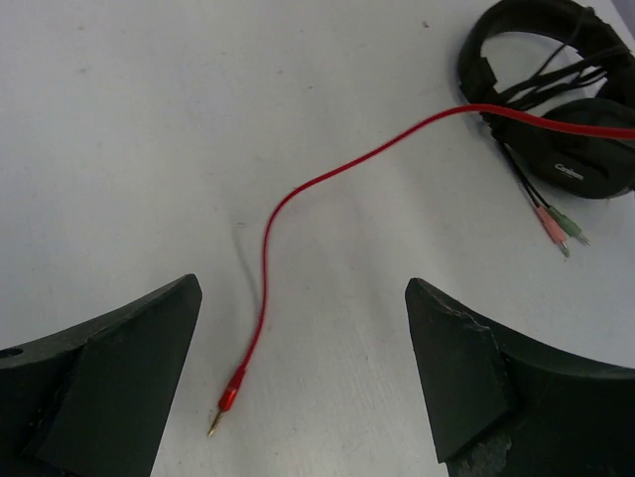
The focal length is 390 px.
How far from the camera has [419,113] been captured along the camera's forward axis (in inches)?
12.53

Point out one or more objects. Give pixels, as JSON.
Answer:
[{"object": "thin red cable", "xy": [265, 262]}]

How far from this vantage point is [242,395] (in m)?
0.218

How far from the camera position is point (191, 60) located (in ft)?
0.899

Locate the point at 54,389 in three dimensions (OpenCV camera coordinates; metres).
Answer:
(-0.046, 0.025, 0.067)

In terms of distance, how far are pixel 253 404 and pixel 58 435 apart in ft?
0.524

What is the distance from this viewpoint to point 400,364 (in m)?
0.250

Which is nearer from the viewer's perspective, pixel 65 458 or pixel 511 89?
pixel 65 458

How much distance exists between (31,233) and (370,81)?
10.16 inches

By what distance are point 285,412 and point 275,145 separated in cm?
17.3

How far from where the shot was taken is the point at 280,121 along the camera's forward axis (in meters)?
0.279

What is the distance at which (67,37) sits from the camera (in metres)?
0.253

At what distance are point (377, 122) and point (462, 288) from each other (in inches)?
5.57

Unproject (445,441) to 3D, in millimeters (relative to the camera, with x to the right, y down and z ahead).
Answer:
(36, 55, 107)

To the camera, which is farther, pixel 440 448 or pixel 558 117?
pixel 558 117

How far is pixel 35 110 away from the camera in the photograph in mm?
233

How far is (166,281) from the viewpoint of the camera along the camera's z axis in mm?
225

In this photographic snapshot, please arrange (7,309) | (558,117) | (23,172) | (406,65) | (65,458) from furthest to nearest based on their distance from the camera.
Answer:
(406,65) → (558,117) → (23,172) → (7,309) → (65,458)
